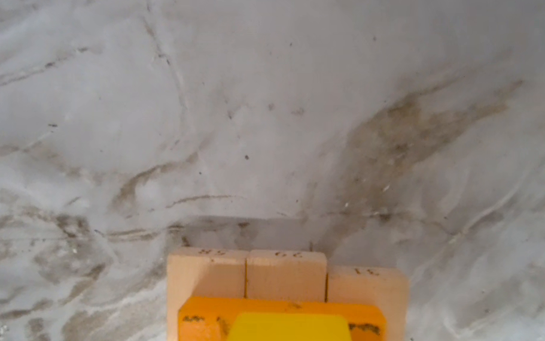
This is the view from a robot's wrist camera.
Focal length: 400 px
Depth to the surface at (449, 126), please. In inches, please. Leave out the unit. 5.2
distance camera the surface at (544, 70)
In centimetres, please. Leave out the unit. 13.0
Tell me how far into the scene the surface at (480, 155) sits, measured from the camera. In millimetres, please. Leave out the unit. 131
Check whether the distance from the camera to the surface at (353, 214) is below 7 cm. nope
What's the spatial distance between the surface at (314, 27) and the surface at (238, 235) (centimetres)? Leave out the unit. 6.6
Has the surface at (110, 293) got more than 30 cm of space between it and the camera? nope
